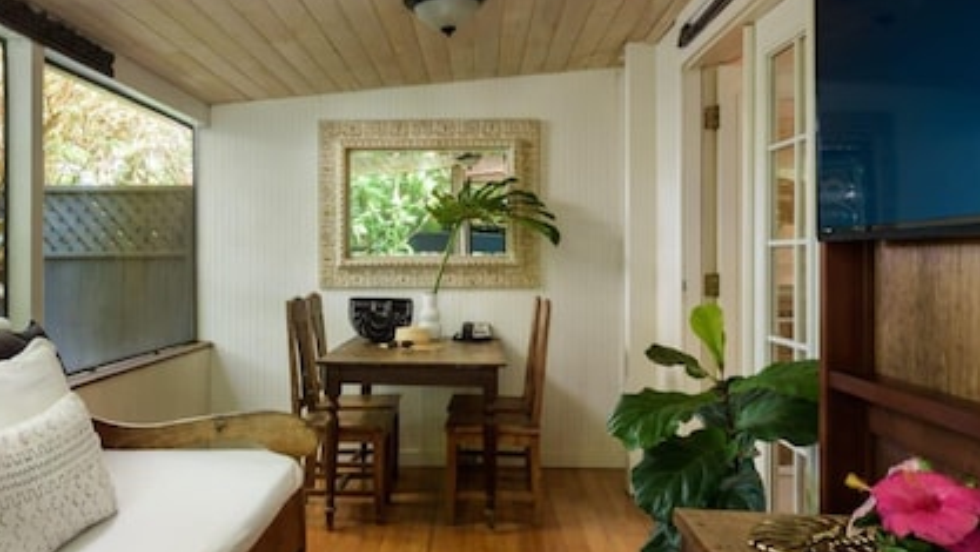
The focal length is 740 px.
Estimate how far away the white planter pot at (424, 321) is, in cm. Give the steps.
Edges: (425, 293), (429, 342)
Real size ≈ 27.1 cm
Size in the image = √((429 - 425)² + (342 - 293)²) = 49 px
Depth = focal length × real size / size in the image = 740 × 27.1 / 49 = 409.3 cm
